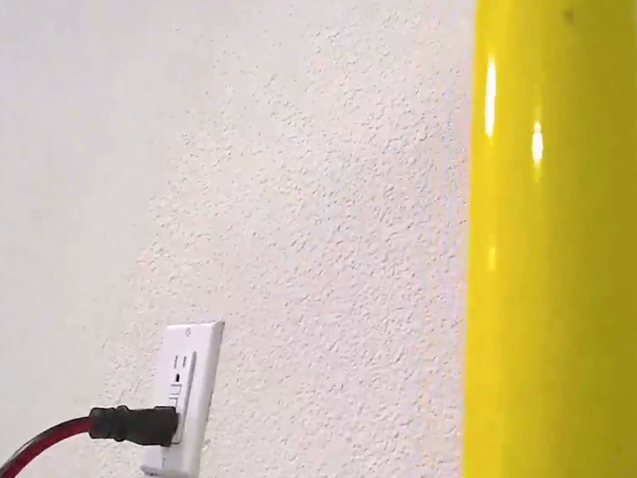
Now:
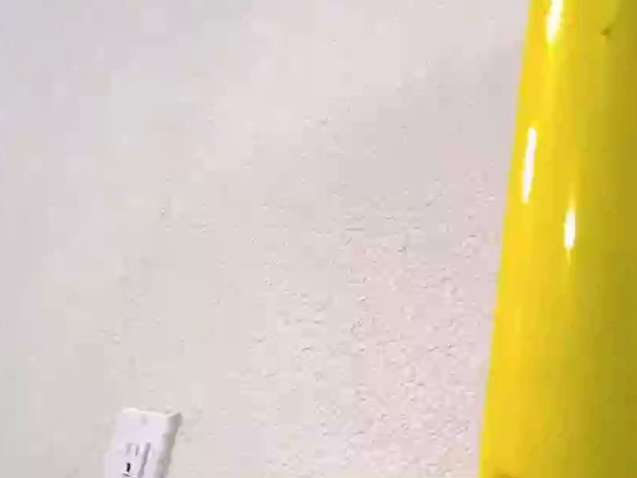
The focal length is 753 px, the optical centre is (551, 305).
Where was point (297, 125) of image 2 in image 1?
[309, 50]
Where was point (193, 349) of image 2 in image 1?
[229, 266]
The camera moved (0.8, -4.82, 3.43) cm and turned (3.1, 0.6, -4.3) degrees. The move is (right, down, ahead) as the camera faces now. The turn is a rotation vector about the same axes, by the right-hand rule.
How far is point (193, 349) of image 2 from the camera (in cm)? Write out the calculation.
Same point in image 1: (229, 266)
Lens distortion: too large to triangulate
Depth ≈ 51.6 cm
